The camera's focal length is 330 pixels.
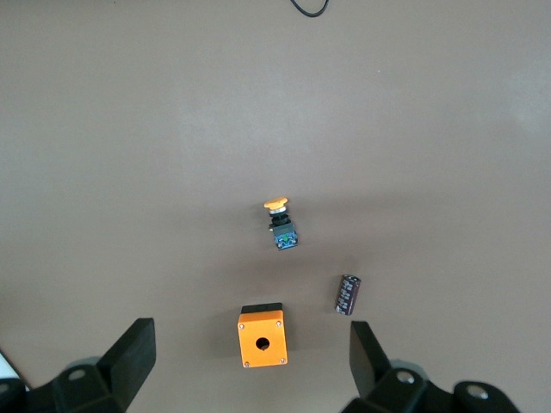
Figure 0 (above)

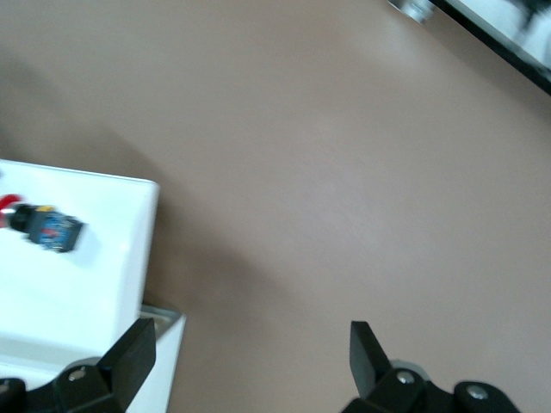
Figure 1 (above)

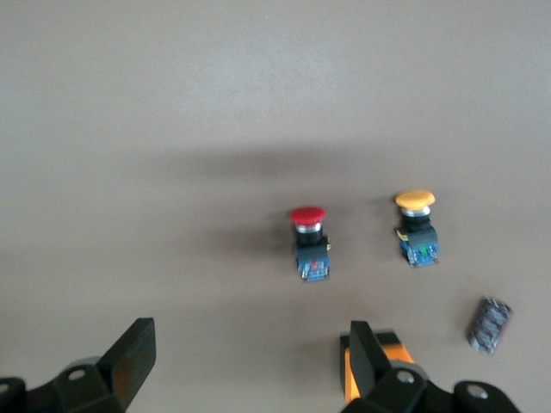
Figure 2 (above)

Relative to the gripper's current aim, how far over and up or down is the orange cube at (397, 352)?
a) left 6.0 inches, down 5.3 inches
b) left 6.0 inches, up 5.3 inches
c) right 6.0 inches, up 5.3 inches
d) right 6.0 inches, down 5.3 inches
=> d)
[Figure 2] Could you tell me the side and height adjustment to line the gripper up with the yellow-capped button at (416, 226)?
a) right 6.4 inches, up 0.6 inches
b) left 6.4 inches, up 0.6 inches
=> a)
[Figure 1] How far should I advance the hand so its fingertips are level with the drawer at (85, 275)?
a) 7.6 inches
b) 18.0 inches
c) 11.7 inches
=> a)
